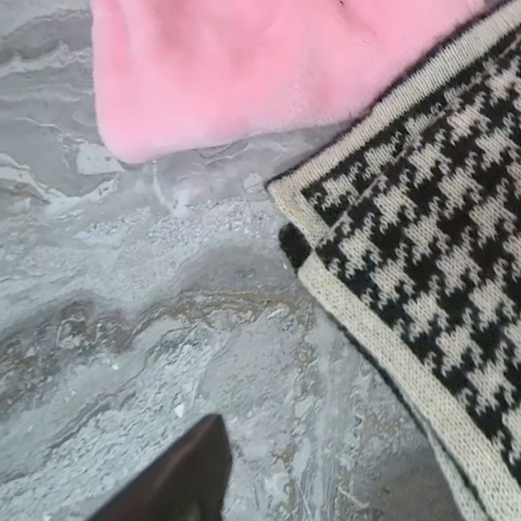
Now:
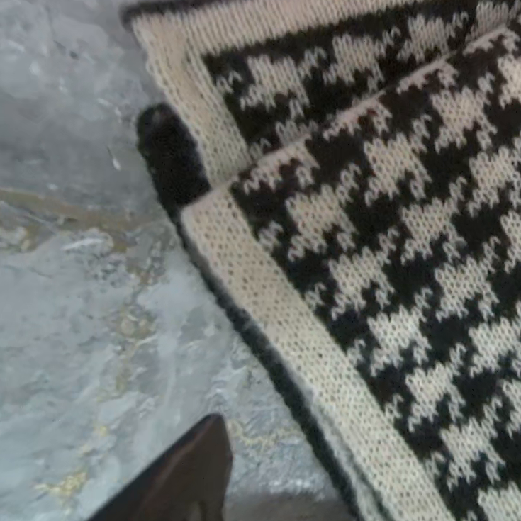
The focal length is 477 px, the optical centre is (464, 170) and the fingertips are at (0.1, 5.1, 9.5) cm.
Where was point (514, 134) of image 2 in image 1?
[465, 157]
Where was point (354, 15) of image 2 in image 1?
[372, 136]
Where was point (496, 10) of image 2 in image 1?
[458, 90]
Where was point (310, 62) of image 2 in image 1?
[354, 171]
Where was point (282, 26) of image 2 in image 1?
[337, 160]
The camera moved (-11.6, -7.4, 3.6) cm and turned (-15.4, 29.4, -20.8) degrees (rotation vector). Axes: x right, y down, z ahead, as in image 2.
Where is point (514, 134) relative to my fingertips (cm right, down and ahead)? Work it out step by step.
Match in image 1: (465, 157)
Lens distortion: small
Corrected for the turn = (465, 157) rotated by (15.4, -29.4, 20.8) degrees = (227, -37)
Parallax in x = 227 - 514 = -287 px
Pixels from centre = 227 - 464 = -237 px
Depth = (focal length × move right - pixels from centre × move ahead) / parallax = (477 × (-11.6) - (-237) × 3.6) / (-287) = (-5533.2 - (-853.2)) / (-287) = -4680 / (-287) = 16.3 cm
Right of the camera = (x - centre x) × depth / focal length = (514 - 464) × 16.3 / 477 = 1.7 cm
Down from the camera = (y - centre y) × depth / focal length = (134 - 170) × 16.3 / 477 = -1.2 cm
Offset = (right, down, depth) - fingertips = (1.7, -1.2, 16.3) - (0.1, 5.1, 9.5) = (1.6, -6.3, 6.8) cm
Between the fingers? no
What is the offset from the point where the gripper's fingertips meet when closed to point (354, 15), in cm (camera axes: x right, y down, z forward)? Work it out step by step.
Match in image 1: (372, 136)
Lens distortion: small
Corrected for the turn = (372, 136) rotated by (15.4, -29.4, 20.8) degrees = (100, -128)
Parallax in x = 100 - 354 = -254 px
Pixels from centre = 100 - 464 = -364 px
Depth = (focal length × move right - pixels from centre × move ahead) / parallax = (477 × (-11.6) - (-364) × 3.6) / (-254) = (-5533.2 - (-1310.4)) / (-254) = -4222.8 / (-254) = 16.6 cm
Right of the camera ≈ -3.8 cm
Down from the camera ≈ -5.0 cm
Offset = (right, down, depth) - fingertips = (-3.8, -5.0, 16.6) - (0.1, 5.1, 9.5) = (-3.9, -10.1, 7.1) cm
Between the fingers? no
